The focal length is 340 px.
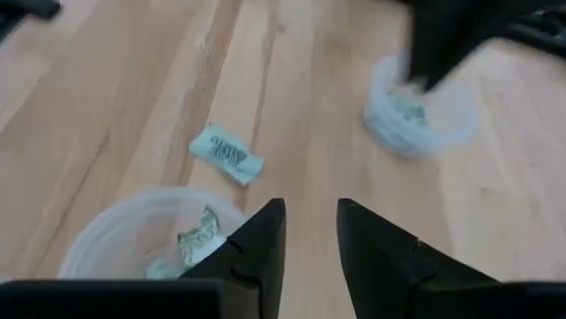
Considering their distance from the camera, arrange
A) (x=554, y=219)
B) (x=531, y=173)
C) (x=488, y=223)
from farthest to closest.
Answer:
(x=531, y=173) → (x=554, y=219) → (x=488, y=223)

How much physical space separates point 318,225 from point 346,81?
182 mm

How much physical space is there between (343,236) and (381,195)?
8.81 inches

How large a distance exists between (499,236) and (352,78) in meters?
0.219

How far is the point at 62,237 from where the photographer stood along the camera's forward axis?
0.215 meters

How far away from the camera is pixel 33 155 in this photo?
0.779 feet

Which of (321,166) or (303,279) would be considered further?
(321,166)

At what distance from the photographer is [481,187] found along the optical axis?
0.350 meters

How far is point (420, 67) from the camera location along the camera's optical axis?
19.7cm

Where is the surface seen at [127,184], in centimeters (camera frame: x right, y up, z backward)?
(-11.5, -1.9, -24.6)

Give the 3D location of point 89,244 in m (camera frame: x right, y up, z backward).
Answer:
(-0.099, -0.044, -0.169)

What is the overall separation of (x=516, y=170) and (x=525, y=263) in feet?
0.380

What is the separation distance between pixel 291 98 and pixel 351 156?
0.277ft

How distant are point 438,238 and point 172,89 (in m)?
0.276

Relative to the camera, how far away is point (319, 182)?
296mm

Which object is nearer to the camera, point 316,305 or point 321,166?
point 316,305

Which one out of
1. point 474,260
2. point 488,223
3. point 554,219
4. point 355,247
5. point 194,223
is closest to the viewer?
point 355,247

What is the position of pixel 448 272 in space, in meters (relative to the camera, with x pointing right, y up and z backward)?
(0.030, -0.021, -0.061)

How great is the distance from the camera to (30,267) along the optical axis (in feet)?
0.660

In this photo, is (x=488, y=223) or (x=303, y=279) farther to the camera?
(x=488, y=223)

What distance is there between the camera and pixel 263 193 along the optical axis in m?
0.275

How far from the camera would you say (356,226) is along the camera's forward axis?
8.5cm

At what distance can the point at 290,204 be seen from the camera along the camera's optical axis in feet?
0.905
